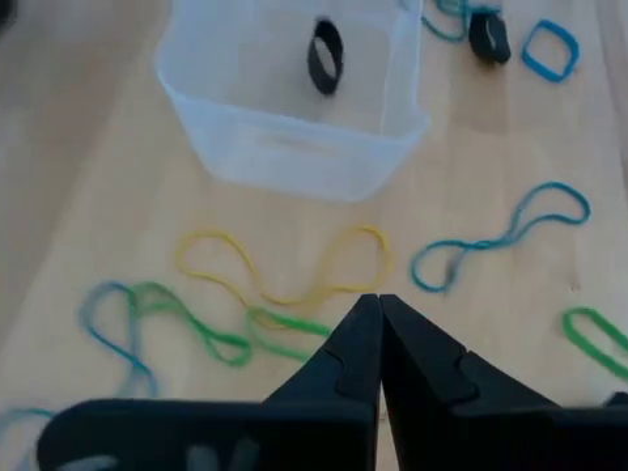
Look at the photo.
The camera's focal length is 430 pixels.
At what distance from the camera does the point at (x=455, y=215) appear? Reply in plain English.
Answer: 288 millimeters, roughly.
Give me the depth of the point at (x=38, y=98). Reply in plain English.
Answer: 290 millimeters or so.
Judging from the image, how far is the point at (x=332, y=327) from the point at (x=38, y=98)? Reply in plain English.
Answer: I get 249 millimeters.
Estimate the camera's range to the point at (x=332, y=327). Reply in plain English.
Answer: Approximately 249 millimeters.
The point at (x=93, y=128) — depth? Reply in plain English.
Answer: Estimated at 285 millimeters.
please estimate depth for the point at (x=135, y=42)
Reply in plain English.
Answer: The point at (x=135, y=42) sits about 319 millimeters away.
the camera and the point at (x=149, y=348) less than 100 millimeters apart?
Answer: No.
